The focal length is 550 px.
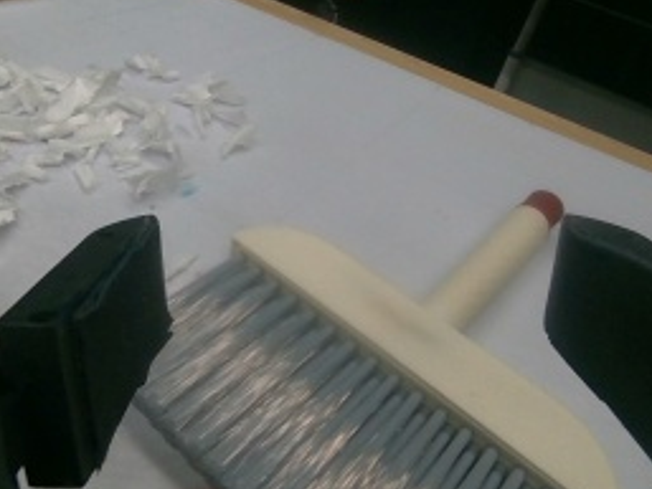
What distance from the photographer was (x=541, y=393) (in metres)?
0.20

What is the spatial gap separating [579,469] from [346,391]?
8.0 centimetres

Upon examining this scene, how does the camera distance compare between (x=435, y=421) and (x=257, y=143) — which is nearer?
(x=435, y=421)

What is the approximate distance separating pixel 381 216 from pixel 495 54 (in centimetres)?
154.3

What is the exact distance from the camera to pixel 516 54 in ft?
5.27

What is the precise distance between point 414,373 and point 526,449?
43 millimetres

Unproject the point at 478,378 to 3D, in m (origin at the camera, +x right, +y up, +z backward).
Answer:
(0.055, -0.048, -0.201)

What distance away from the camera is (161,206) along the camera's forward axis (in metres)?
0.26

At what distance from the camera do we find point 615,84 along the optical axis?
152.5 cm

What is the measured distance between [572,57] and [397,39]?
579mm

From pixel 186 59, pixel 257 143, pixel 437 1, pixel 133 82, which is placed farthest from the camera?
pixel 437 1

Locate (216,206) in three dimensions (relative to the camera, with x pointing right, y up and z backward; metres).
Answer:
(-0.054, 0.019, -0.272)

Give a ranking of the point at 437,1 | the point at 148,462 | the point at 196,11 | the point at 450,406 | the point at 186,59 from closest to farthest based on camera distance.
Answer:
the point at 148,462
the point at 450,406
the point at 186,59
the point at 196,11
the point at 437,1

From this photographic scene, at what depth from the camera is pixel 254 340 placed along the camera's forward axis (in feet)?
0.66

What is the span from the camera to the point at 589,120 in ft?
5.27

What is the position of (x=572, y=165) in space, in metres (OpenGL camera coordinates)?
(0.178, 0.057, -0.402)

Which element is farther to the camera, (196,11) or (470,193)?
(196,11)

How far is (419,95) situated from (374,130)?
0.09 metres

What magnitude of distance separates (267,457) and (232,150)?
0.19 meters

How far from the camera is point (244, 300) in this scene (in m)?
0.21

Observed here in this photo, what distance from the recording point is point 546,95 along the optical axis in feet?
5.33

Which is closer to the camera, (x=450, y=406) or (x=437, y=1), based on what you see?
(x=450, y=406)

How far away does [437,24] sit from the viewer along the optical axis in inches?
68.84
